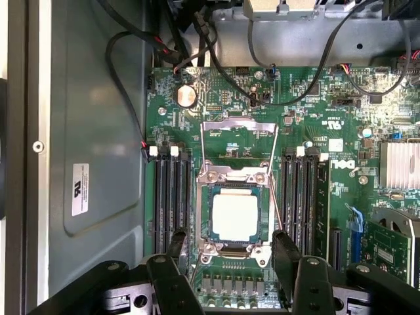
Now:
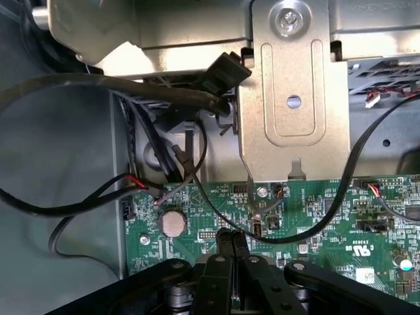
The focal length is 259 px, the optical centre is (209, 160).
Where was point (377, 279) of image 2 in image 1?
[344, 148]
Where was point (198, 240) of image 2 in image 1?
[205, 112]
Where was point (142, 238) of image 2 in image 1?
[159, 110]
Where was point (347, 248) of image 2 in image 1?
[323, 122]
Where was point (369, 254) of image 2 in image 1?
[340, 128]
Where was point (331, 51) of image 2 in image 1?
out of view
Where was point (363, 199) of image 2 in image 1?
[337, 84]
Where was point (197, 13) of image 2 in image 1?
out of view
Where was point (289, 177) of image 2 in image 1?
[278, 9]
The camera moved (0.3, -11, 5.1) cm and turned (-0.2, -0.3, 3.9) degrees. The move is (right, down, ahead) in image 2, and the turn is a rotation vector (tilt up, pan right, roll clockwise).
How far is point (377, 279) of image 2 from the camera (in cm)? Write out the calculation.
In image 1: (344, 148)
Lens distortion: small
Without the rotation = (344, 148) rotated by (0.2, 0.3, -3.9) degrees = (345, 138)
Disparity in y = 138 - 279 = -141 px
Pixels from centre = 138 - 160 = -22 px
Depth = (focal length * move down - pixels from centre * move ahead) / disparity = (259 * (-11) - (-22) * 5.1) / (-141) = (-2849 - (-112.2)) / (-141) = -2736.8 / (-141) = 19.4 cm
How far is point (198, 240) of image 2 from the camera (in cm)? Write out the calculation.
In image 1: (205, 112)
Lens distortion: small
Without the rotation = (205, 112) rotated by (0.2, 0.3, -3.9) degrees = (203, 111)
Disparity in y = 111 - 240 = -129 px
Pixels from centre = 111 - 160 = -49 px
Depth = (focal length * move down - pixels from centre * move ahead) / disparity = (259 * (-11) - (-49) * 5.1) / (-129) = (-2849 - (-249.9)) / (-129) = -2599.1 / (-129) = 20.1 cm
